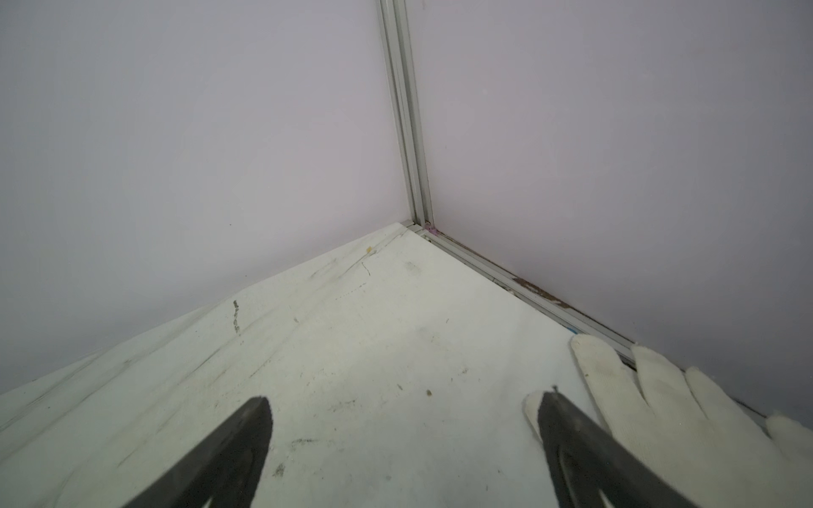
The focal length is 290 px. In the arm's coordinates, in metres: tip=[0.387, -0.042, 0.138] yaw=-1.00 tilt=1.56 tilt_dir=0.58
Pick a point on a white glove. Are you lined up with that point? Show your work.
White glove: at (659, 408)
Spot straight below the gripper: below the picture
Error right in the picture ≈ 0.153 m
Error up in the picture ≈ 0.060 m
Picture right, in the arm's axes = (cos(yaw), sin(yaw)) = (cos(-1.00), sin(-1.00)) = (0.540, -0.841)
Picture up, in the arm's axes = (-sin(yaw), cos(yaw)) = (0.841, 0.540)
Move = error right × picture right + error up × picture up = 0.153 × (0.540, -0.841) + 0.060 × (0.841, 0.540) = (0.133, -0.096) m
New position = tip + move = (0.387, -0.042) + (0.133, -0.096) = (0.520, -0.138) m
Length of the move = √(0.133² + (-0.096)²) = 0.164 m
Lined up (within 0.02 m)? 0.164 ≥ 0.02, so no
